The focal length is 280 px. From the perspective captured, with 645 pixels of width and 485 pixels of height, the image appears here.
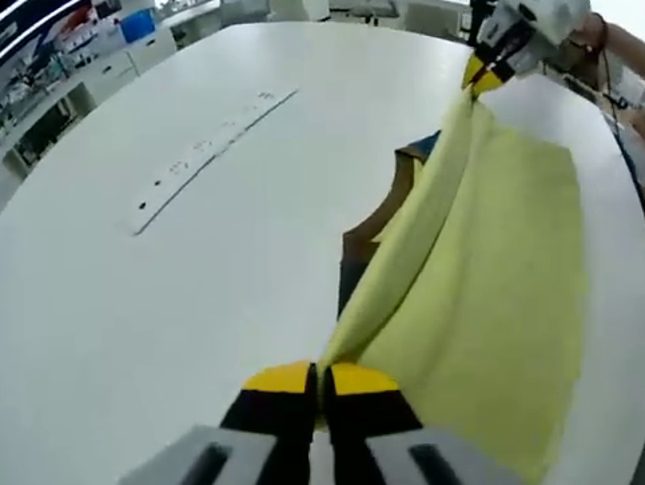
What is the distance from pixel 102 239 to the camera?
0.812 ft

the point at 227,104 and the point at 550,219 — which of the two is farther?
the point at 227,104

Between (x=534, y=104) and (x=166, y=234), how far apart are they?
58.2cm

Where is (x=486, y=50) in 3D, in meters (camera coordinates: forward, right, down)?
(0.225, 0.188, -0.220)

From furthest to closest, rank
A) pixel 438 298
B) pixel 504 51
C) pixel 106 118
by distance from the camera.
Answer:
pixel 106 118 > pixel 504 51 > pixel 438 298

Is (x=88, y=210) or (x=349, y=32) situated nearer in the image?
(x=88, y=210)

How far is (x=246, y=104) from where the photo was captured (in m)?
0.366

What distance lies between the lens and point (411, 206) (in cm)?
17.0

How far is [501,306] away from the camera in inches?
5.82

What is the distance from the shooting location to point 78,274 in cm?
22.4

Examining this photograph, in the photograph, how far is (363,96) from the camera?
35.1 centimetres

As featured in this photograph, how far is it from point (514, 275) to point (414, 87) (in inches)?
12.92

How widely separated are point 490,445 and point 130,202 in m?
0.396

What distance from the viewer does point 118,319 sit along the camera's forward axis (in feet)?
0.634

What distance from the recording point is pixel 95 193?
300mm

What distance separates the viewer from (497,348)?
134 mm

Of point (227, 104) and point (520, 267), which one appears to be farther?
point (227, 104)

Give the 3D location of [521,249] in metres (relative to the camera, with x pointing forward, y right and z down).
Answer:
(0.170, 0.146, 0.004)

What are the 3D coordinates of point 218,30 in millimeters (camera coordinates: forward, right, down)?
(2003, -982, -2041)

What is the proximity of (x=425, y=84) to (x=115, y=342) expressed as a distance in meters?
0.507

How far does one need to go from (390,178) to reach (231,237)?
153mm

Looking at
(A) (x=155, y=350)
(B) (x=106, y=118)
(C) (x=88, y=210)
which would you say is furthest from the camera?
(B) (x=106, y=118)

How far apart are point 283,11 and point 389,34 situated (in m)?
3.660
